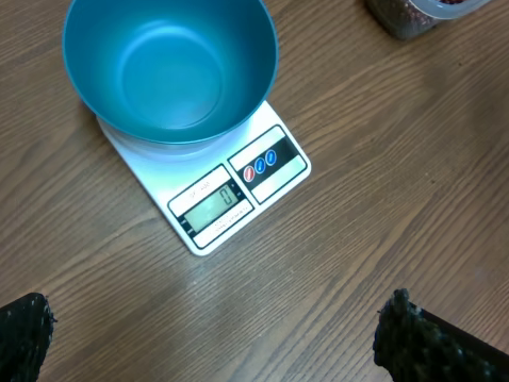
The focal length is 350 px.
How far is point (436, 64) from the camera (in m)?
0.423
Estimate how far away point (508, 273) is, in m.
0.379
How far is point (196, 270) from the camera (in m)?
0.334
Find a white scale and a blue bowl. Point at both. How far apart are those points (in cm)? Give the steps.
White scale: pixel (213, 181), depth: about 33.3 cm
Blue bowl: pixel (170, 57), depth: about 32.8 cm
Gap in the image plane: about 12.4 cm
Depth gap = 33.3 - 32.8 = 0.5 cm
Total distance = sqrt(gap in the image plane^2 + depth gap^2) = sqrt(12.4^2 + 0.5^2) = 12.4 cm
